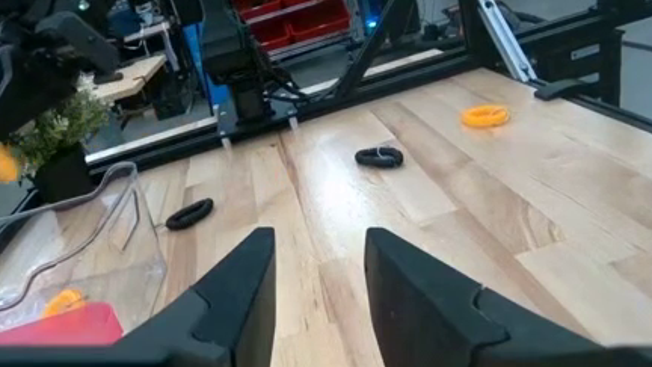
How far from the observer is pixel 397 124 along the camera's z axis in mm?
660

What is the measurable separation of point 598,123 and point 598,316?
288 millimetres

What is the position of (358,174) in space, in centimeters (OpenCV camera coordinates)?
(3.5, -1.1, 55.9)

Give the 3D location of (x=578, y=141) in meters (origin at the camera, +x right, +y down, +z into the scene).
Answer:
(0.250, -0.043, 0.510)

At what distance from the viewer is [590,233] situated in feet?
1.255

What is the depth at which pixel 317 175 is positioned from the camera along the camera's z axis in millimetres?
580

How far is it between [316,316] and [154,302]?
6.23 inches

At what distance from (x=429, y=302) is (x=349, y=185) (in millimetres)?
468

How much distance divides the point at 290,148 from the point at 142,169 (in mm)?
248

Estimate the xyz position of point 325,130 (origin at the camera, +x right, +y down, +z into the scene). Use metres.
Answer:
(-0.003, -0.076, 0.699)

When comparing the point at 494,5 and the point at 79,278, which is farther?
the point at 494,5

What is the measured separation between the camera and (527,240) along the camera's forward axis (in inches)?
15.34

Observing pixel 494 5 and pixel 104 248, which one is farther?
pixel 494 5

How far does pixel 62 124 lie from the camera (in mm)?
602

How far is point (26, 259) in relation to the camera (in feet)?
1.845

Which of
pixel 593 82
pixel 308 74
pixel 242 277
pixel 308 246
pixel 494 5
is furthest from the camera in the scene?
pixel 308 74

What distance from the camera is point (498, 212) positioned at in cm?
43.3

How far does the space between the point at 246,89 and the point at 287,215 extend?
0.289 metres

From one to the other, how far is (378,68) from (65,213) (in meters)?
0.542

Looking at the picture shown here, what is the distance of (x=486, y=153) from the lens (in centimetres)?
53.3

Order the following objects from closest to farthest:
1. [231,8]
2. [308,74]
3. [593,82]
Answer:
[231,8], [593,82], [308,74]

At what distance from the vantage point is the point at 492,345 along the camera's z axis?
62 mm

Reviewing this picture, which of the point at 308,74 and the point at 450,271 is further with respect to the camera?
the point at 308,74
